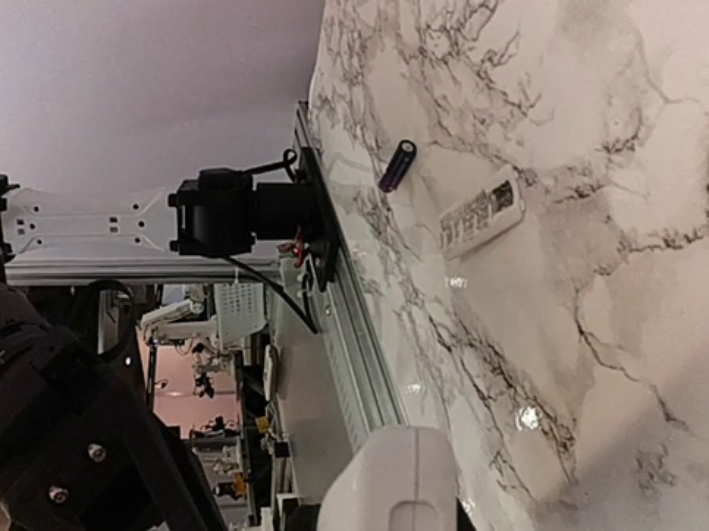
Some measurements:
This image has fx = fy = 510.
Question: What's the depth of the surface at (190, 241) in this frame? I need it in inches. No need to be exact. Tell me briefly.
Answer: Looks like 19 inches.

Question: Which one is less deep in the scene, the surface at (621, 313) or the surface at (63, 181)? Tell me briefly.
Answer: The surface at (621, 313) sits closer.

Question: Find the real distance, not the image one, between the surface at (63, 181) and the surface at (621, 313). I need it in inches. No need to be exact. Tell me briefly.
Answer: That's roughly 30 inches.

